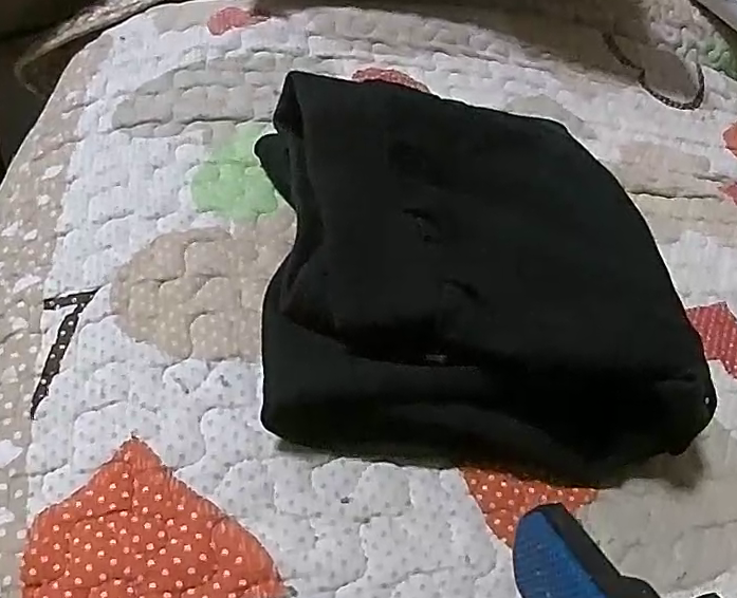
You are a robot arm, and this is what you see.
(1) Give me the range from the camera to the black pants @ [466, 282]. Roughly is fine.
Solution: The black pants @ [466, 282] appear at a camera distance of 23 cm.
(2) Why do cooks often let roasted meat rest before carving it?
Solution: Resting helps the meat hold on to more of its juices when it is cut.
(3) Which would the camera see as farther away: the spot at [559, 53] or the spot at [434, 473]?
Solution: Of the spot at [559, 53] and the spot at [434, 473], the one with the larger depth is the spot at [559, 53].
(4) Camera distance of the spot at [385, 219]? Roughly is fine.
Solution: The camera is separated from the spot at [385, 219] by 24 cm.
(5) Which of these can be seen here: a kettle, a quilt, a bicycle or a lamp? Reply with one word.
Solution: Quilt
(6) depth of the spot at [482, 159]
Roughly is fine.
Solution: The photo places the spot at [482, 159] at a depth of 29 cm.
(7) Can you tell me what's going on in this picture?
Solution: A folded piece of black clothing rests on a quilted bedspread with colourful patches, and part of a blue and black object pokes in at the bottom.
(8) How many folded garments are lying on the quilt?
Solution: Just one.
